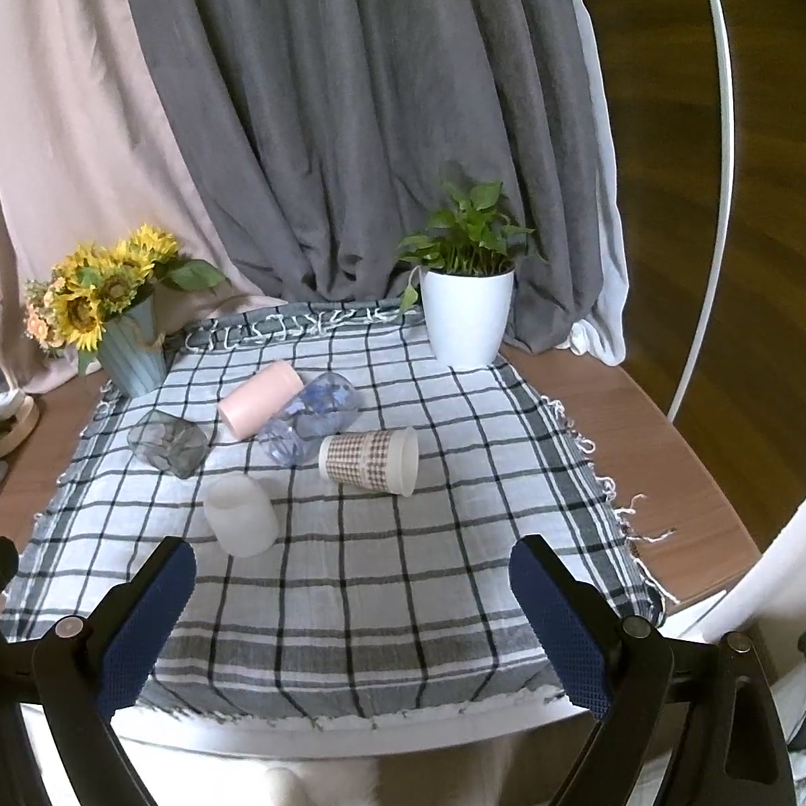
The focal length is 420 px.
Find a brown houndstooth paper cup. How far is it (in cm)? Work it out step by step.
Location: (373, 461)
Opposite edges: (319, 462), (417, 462)
Size in the image = 417 - 319 = 98 px
True size ~ 10.2 cm
Distance = focal length * true size / size in the image = 420 * 10.2 / 98 = 43.7 cm
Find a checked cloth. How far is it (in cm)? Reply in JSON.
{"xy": [381, 604], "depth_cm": 34.1}
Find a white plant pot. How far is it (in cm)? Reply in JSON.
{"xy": [467, 312], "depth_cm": 54.3}
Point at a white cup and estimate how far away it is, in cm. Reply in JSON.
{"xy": [238, 509], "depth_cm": 36.5}
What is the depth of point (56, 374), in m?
0.75
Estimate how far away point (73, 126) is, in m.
0.45
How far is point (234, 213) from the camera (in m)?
0.62
